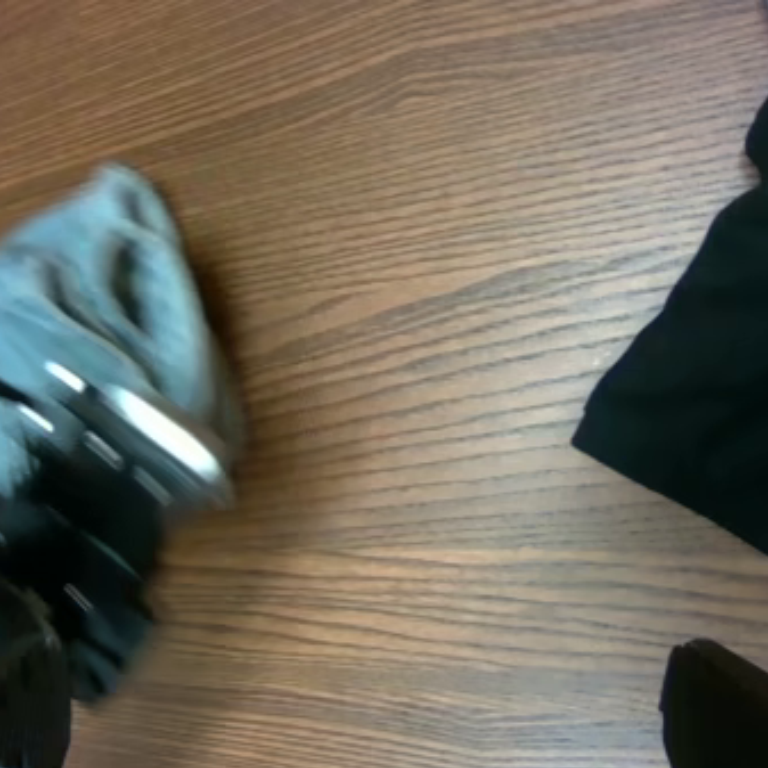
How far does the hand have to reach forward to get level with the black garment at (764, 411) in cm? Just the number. 17.3
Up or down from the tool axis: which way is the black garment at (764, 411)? down
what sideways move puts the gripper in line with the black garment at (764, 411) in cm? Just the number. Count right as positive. 14.5
